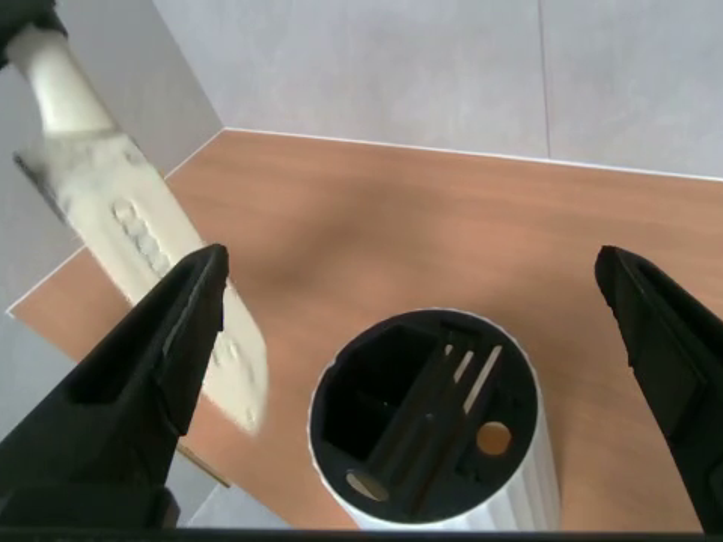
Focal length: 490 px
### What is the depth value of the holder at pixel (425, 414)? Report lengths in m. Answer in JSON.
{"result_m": 0.305}

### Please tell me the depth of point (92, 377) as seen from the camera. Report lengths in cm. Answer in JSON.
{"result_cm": 8.1}

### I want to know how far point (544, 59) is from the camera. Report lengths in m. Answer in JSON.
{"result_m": 0.612}

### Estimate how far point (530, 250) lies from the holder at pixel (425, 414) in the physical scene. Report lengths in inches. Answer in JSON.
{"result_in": 16.2}

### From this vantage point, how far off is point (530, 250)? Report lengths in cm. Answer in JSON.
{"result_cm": 65.3}

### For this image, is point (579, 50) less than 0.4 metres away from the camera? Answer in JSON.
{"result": false}

